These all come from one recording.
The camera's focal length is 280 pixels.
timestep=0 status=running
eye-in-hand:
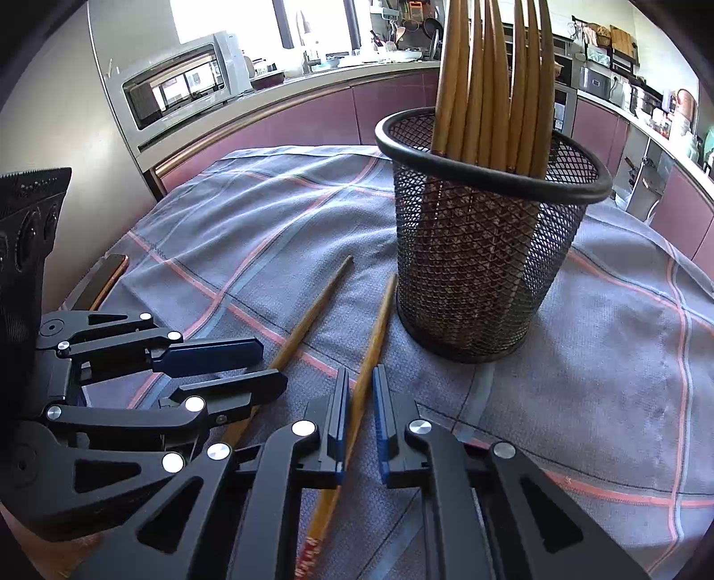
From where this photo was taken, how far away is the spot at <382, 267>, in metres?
0.172 metres

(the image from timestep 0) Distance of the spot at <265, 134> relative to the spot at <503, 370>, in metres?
0.750 metres

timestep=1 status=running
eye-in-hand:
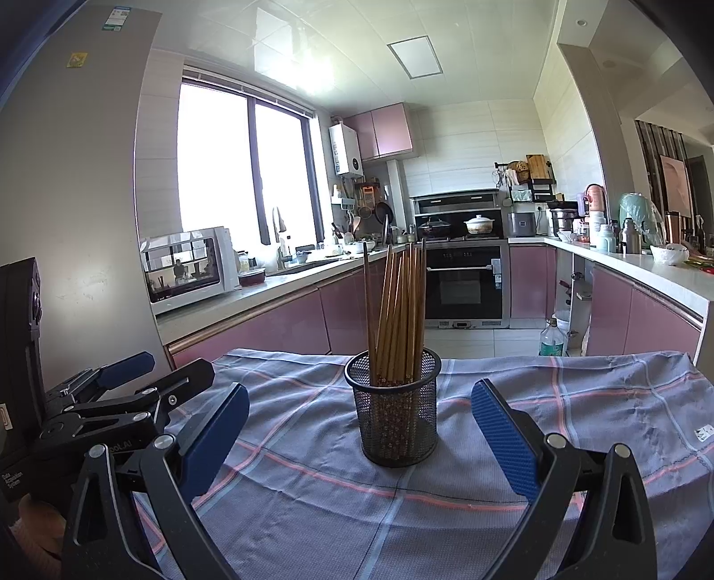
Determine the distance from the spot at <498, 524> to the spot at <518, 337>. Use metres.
2.218 metres

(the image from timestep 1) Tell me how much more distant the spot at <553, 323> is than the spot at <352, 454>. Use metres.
1.144 metres

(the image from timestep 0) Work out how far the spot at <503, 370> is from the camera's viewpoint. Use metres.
0.120 metres

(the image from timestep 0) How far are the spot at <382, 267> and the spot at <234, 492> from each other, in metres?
0.146 metres

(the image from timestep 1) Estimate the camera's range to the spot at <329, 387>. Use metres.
0.400 metres

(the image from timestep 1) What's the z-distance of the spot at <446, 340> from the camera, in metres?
2.226 metres

